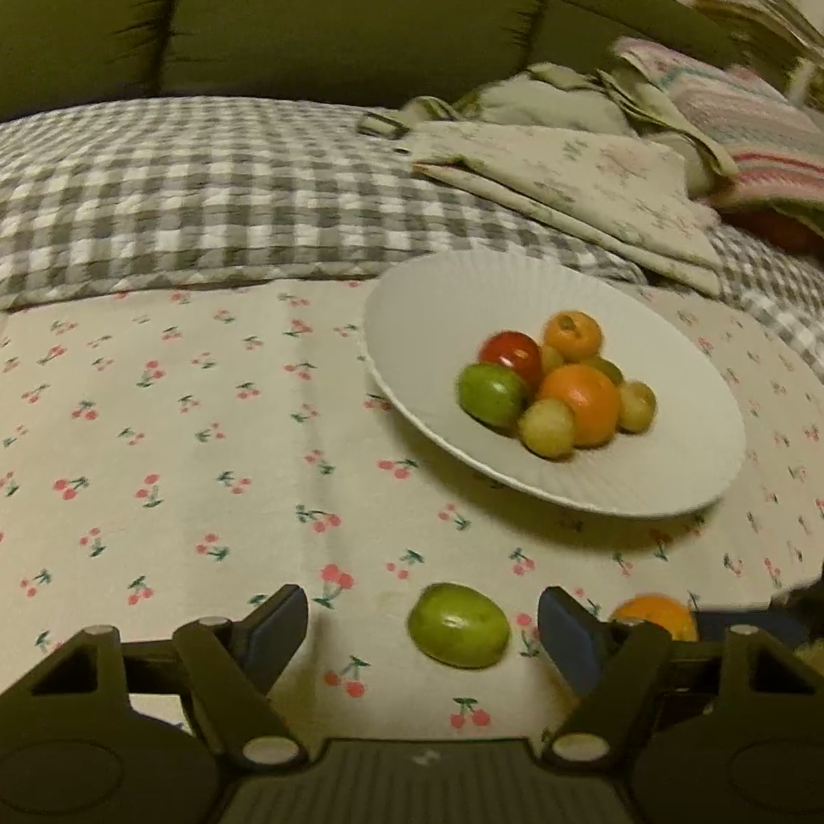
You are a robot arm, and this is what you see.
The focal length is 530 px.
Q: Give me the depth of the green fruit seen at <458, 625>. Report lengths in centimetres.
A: Maybe 17.1 cm.
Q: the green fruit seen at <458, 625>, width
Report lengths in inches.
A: The green fruit seen at <458, 625>: about 1.4 in.
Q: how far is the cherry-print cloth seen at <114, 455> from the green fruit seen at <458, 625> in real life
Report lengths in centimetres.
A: They're about 16.8 cm apart.
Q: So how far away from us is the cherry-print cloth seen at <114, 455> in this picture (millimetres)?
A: It's 211 mm away.
